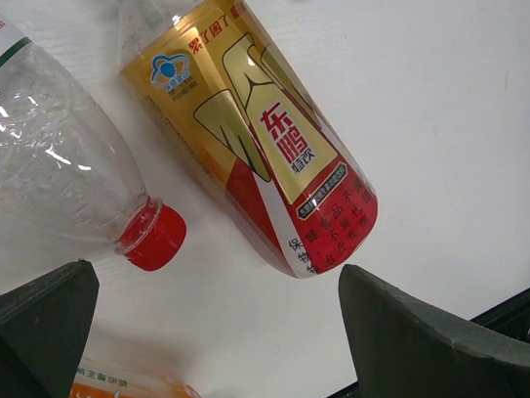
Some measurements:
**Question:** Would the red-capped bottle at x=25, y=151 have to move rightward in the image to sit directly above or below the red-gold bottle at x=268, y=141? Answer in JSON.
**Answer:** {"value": "yes"}

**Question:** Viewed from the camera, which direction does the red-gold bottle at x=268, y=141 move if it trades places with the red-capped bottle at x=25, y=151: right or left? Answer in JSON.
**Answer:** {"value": "left"}

